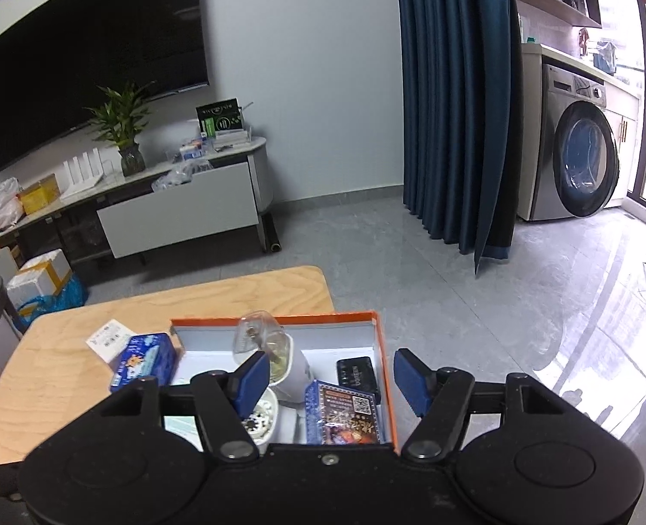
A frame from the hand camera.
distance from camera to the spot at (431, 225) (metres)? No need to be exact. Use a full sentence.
Judging by eye, the spot at (431, 225) is 1.31 metres from the camera.
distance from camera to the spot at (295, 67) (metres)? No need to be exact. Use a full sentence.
Judging by eye, the spot at (295, 67) is 1.28 metres from the camera.
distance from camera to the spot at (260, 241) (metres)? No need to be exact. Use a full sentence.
Judging by eye, the spot at (260, 241) is 1.44 metres from the camera.
